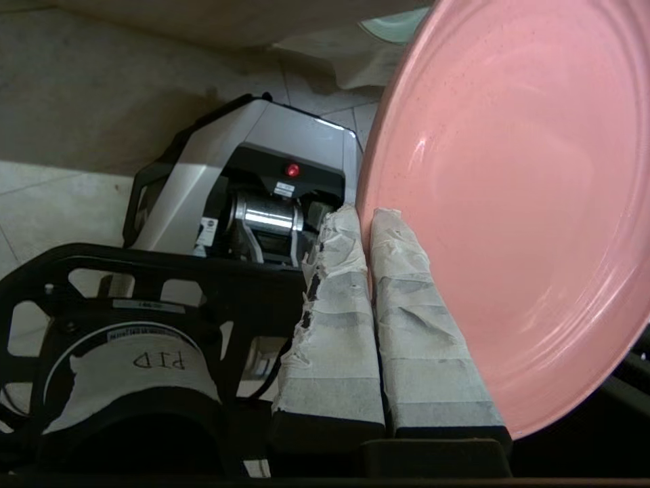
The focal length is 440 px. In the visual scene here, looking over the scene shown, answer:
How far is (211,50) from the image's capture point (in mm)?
1031

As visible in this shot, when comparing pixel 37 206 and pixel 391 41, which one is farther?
pixel 37 206

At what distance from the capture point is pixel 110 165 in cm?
101.6

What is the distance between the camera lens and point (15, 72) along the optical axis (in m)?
0.889

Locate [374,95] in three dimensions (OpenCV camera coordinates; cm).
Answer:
(13.9, -41.3, 123.3)

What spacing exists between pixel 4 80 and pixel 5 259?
385mm

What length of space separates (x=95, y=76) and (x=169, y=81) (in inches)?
6.02

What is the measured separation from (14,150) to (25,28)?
0.244 meters

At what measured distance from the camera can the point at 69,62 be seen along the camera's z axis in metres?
0.923

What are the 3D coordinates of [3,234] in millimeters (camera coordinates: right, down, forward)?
(-707, -22, 966)

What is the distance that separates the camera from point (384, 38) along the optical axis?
0.667 metres

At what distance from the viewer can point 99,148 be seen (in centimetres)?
99.4

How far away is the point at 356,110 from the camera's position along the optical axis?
1.241 meters

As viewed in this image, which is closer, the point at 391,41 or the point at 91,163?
the point at 391,41

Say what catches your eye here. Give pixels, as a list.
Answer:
- plate [544,202]

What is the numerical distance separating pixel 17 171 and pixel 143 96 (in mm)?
310

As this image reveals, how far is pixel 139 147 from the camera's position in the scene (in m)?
1.030
